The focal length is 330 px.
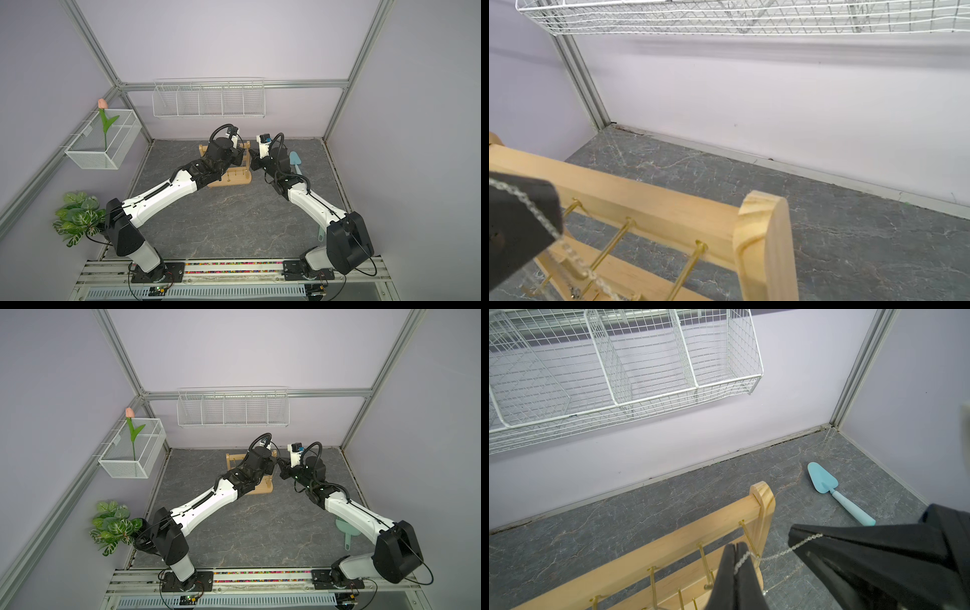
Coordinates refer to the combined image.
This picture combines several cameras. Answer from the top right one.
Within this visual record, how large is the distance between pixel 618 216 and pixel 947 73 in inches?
14.73

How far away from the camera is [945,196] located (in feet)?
1.495

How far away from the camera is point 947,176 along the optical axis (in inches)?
17.22

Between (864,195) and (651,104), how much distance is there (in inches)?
17.23

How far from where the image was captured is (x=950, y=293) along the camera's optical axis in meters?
0.364

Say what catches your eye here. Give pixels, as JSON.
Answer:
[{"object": "end hook", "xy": [679, 283]}]

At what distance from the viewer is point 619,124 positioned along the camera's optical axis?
2.640ft

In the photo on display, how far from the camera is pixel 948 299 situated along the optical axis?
14.16 inches

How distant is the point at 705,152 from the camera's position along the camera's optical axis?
24.70 inches

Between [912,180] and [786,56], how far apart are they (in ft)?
0.758

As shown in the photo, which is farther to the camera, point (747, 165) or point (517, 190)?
point (747, 165)

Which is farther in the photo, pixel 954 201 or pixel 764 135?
pixel 764 135

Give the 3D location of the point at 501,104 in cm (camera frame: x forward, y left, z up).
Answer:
(62.8, 45.5, 8.6)

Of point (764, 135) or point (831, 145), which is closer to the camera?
point (831, 145)

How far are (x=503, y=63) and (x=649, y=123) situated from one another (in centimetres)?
30.4

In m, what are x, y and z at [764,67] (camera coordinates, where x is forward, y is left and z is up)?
(0.490, -0.049, 0.114)

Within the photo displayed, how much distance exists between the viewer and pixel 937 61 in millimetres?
371

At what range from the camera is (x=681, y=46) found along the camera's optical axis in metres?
0.556
